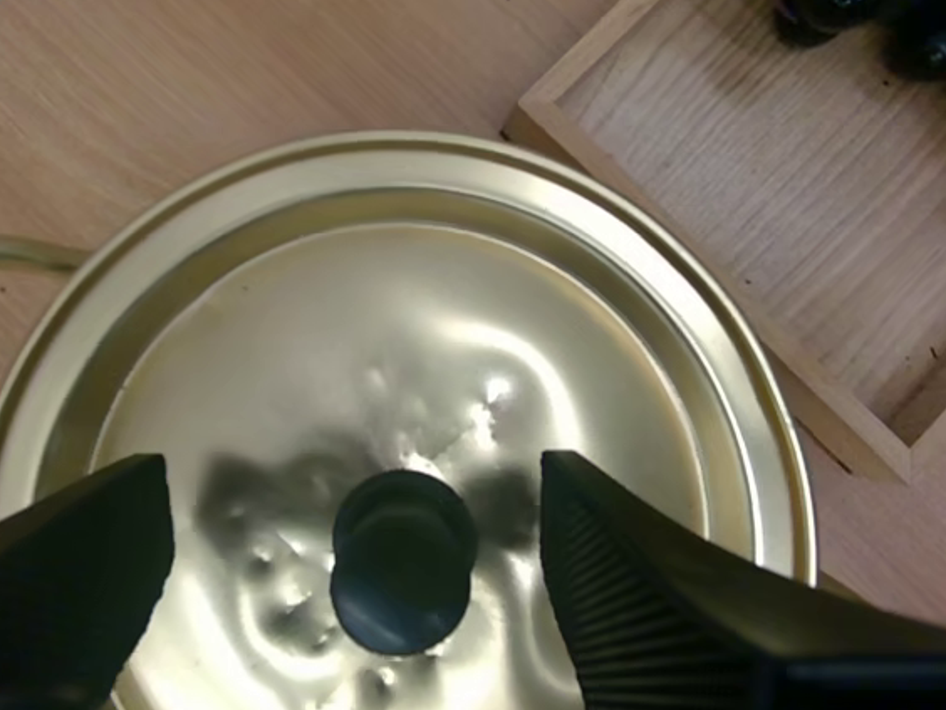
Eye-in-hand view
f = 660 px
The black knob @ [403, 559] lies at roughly 4.1 inches from the camera.
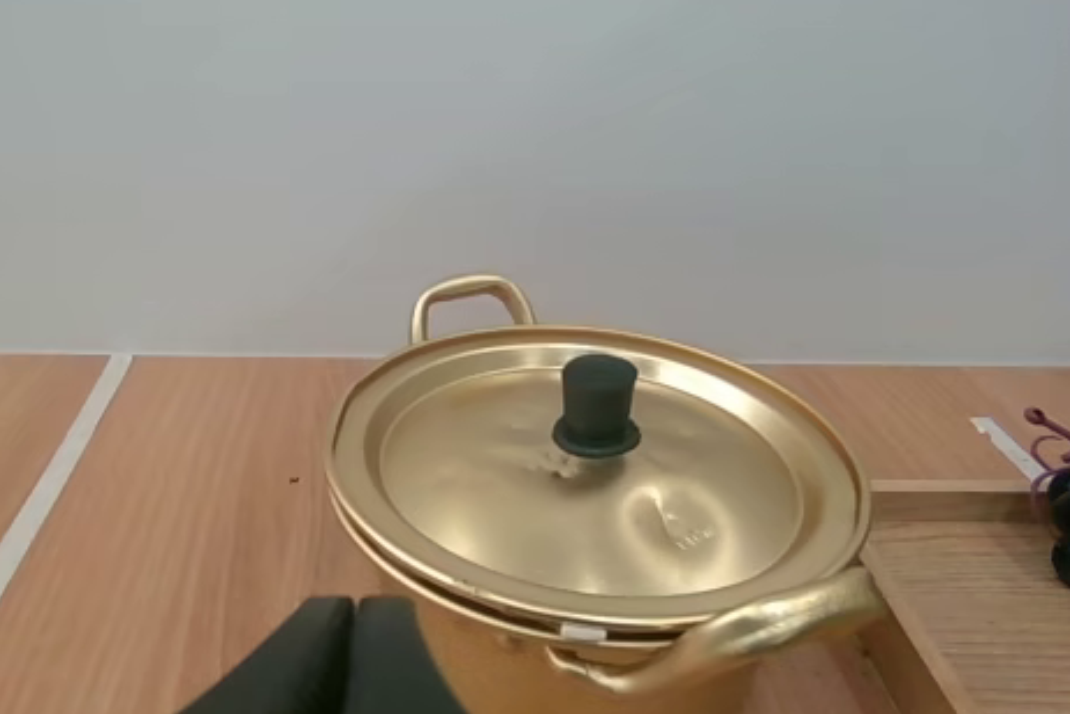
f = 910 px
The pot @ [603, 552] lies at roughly 9.7 inches from the camera.
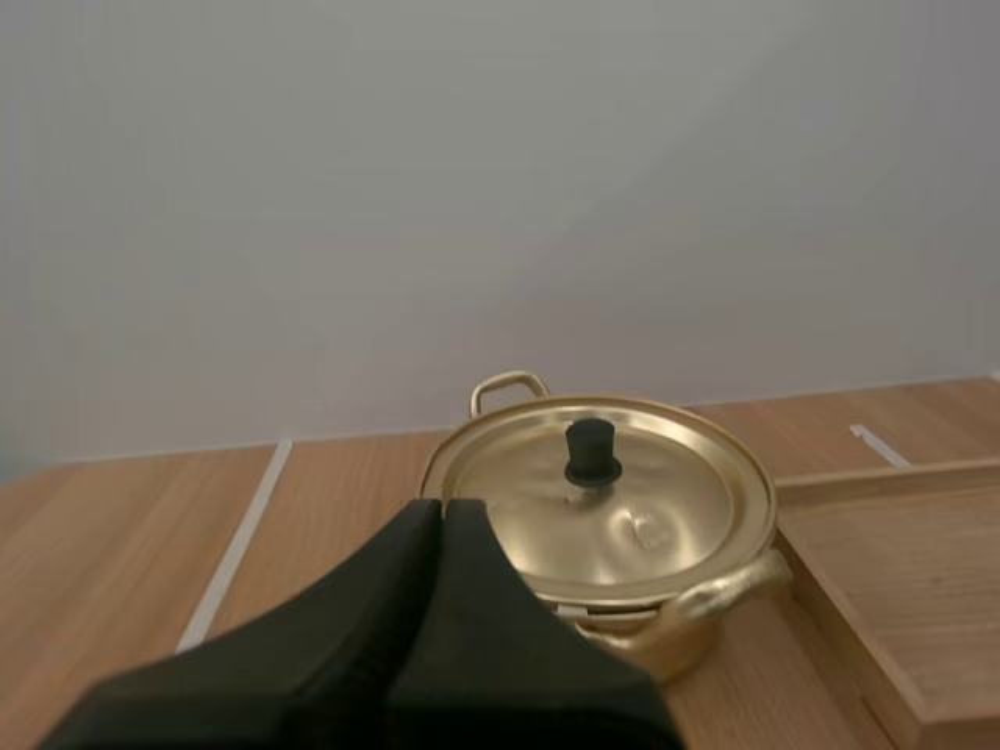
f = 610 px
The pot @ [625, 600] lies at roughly 8.7 inches from the camera.
